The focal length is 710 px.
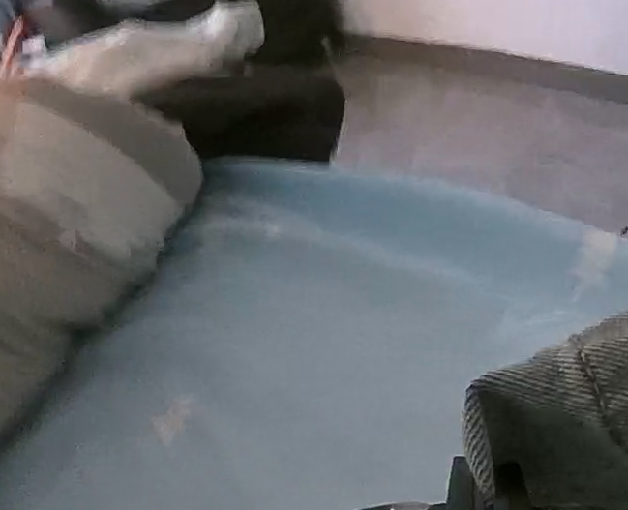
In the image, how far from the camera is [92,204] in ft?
1.10

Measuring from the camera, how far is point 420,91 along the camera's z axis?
1.67 metres

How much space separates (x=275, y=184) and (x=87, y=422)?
15.7 centimetres

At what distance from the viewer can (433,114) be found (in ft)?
5.09

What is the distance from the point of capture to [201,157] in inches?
16.91

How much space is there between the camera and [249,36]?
571 millimetres

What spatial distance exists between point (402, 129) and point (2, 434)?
1.32 meters

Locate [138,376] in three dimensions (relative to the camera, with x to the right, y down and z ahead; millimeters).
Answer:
(-83, 55, 329)

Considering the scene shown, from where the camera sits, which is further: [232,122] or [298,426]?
[232,122]

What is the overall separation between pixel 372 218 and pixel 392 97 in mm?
1420

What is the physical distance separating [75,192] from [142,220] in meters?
0.04

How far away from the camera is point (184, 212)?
400mm

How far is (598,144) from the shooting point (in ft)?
4.06

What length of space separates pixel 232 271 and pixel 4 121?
0.14 m

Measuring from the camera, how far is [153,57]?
1.542 ft

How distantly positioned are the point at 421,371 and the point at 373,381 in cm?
1.9

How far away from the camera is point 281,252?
0.34 m

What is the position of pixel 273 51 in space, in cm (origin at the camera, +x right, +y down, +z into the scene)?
(-12.2, -54.4, 190.1)

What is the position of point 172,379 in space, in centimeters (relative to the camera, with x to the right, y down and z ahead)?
(-6.4, 5.4, 31.5)
